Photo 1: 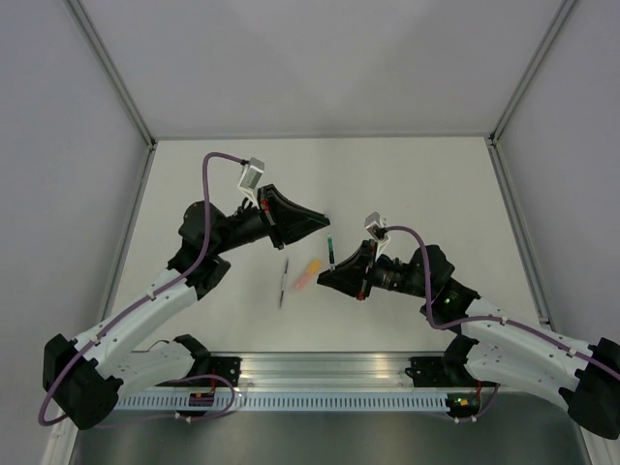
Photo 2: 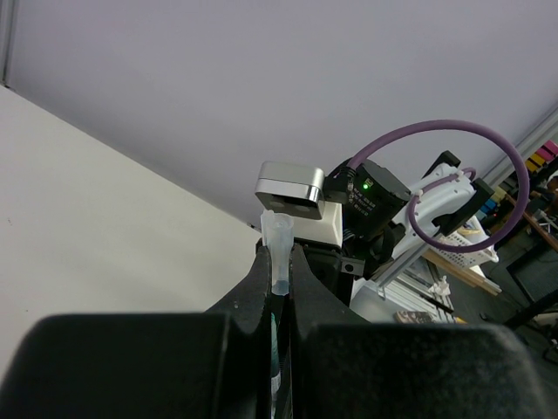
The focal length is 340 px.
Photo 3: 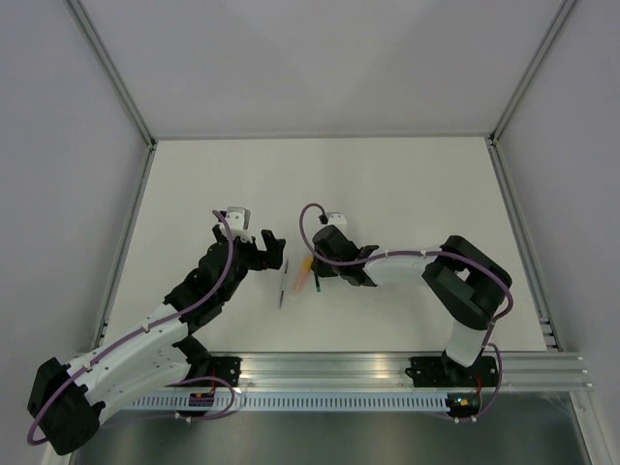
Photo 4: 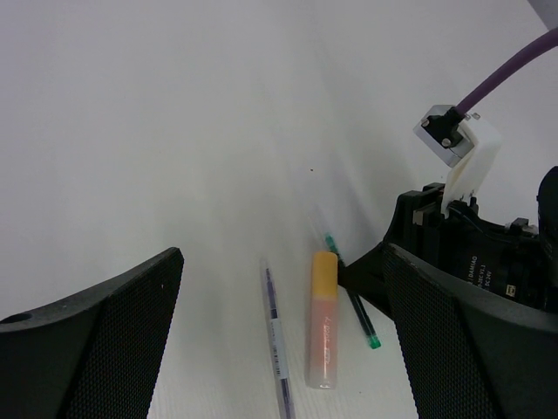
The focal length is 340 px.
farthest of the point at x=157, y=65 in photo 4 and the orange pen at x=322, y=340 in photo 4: the point at x=157, y=65 in photo 4
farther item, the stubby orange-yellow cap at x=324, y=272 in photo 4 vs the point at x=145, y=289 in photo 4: the stubby orange-yellow cap at x=324, y=272 in photo 4
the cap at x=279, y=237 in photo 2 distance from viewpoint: 135 mm
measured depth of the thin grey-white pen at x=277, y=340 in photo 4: 293 mm
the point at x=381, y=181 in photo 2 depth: 289 mm
